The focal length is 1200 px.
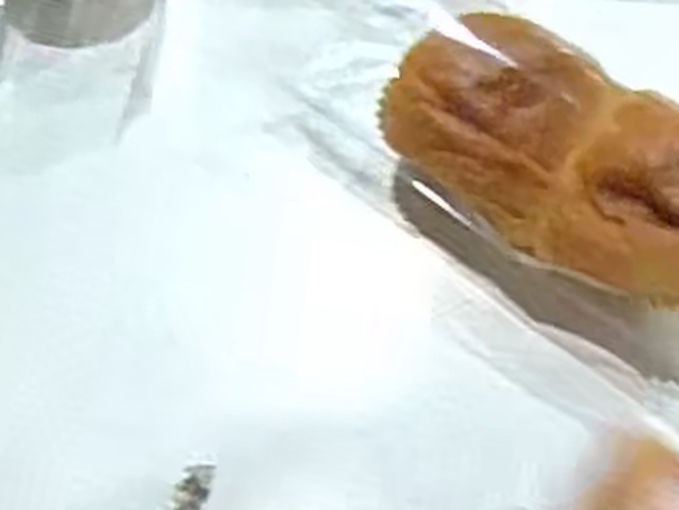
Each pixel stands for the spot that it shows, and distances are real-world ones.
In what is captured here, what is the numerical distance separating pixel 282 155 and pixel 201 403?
0.324 ft

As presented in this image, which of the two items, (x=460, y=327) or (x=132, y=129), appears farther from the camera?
(x=132, y=129)

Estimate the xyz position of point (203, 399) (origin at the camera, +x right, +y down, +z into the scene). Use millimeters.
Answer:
(-45, 49, 425)

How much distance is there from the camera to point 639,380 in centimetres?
40.1

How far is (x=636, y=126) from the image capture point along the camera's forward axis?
40.0 centimetres

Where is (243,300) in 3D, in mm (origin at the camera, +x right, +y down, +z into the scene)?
(-33, 16, 440)

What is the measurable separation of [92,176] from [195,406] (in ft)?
0.341

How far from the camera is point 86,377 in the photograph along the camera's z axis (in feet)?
1.418

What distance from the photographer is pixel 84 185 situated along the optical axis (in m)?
0.470

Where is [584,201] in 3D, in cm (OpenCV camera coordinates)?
(8.3, -1.8, 39.9)

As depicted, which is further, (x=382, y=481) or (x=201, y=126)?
(x=201, y=126)

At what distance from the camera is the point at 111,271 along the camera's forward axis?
0.451 metres

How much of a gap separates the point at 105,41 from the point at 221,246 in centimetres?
11.9

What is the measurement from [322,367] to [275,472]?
3.8 cm

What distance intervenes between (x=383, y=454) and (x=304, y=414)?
3.1 cm

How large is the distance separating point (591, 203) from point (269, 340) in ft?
0.402

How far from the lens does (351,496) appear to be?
401mm

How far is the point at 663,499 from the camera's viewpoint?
12.01 inches

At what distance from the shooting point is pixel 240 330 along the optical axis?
435 millimetres

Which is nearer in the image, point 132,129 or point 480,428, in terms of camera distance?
point 480,428

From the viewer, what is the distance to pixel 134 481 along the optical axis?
0.415 m
